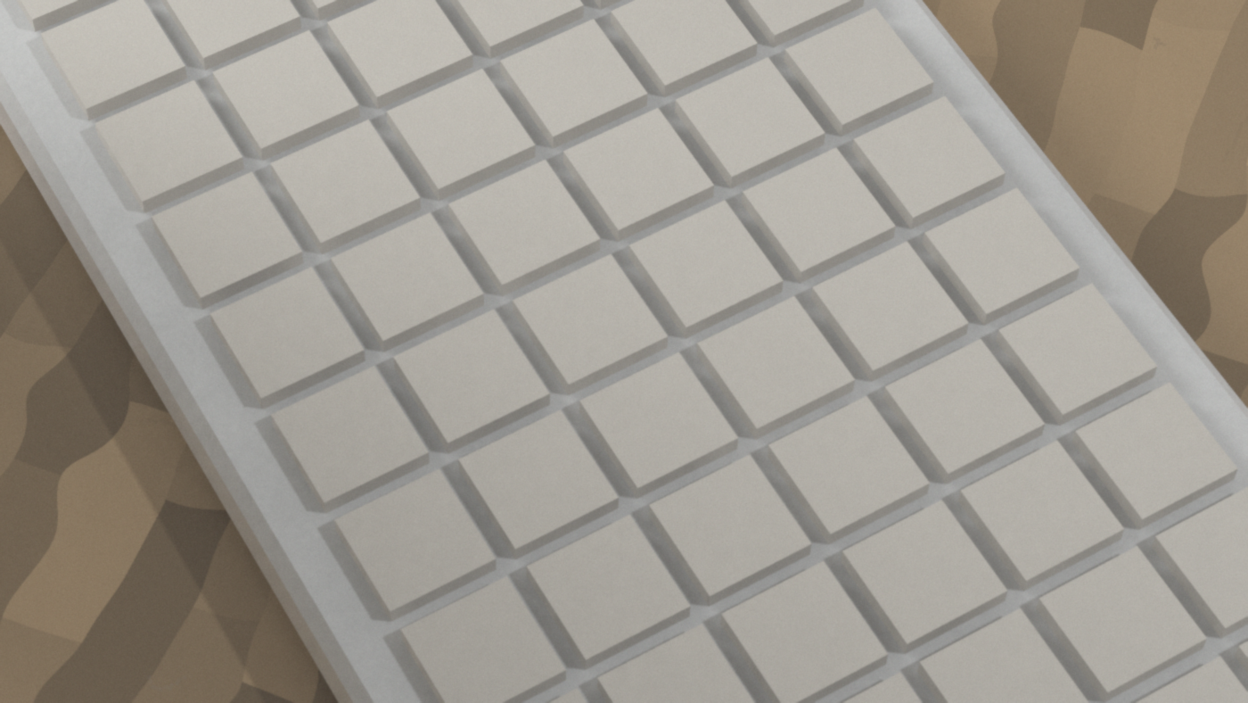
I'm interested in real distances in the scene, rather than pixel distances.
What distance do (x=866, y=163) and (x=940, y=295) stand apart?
0.085 ft

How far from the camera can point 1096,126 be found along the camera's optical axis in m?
0.475

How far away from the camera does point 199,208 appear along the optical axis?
443 millimetres

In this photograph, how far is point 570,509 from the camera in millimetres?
418

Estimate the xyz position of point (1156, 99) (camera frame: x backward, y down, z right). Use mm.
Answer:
(-478, -39, 82)

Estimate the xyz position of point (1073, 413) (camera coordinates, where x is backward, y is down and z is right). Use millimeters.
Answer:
(-429, 9, 62)

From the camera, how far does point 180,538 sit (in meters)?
0.434

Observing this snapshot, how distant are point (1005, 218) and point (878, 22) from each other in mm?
39

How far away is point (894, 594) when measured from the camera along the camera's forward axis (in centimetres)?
41.2

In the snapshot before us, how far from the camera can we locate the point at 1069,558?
41.5 cm

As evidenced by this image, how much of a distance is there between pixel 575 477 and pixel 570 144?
5.8 cm

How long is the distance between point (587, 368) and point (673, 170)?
0.118ft

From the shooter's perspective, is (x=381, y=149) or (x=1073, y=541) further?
(x=381, y=149)

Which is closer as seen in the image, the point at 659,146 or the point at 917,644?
the point at 917,644

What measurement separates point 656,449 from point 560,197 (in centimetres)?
4.4

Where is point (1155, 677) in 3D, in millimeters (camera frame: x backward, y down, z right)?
(-409, 43, 70)

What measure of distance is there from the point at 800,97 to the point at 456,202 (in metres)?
0.055

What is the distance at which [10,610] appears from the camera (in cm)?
42.7

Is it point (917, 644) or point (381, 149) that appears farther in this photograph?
point (381, 149)

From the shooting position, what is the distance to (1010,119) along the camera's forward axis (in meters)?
0.458

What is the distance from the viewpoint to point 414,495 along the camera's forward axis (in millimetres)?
418
